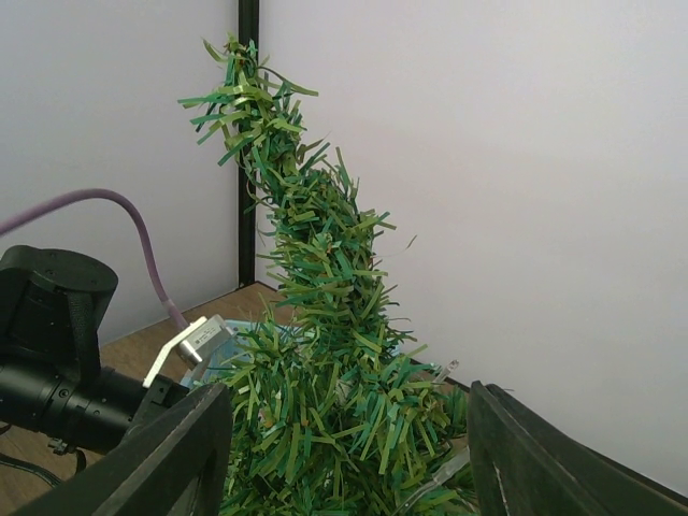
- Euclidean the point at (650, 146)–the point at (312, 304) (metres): 0.543
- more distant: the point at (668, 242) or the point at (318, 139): point at (318, 139)
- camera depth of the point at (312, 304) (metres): 0.142
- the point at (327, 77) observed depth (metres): 0.749
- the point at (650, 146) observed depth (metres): 0.499
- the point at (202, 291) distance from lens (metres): 0.964
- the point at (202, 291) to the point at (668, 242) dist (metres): 0.859
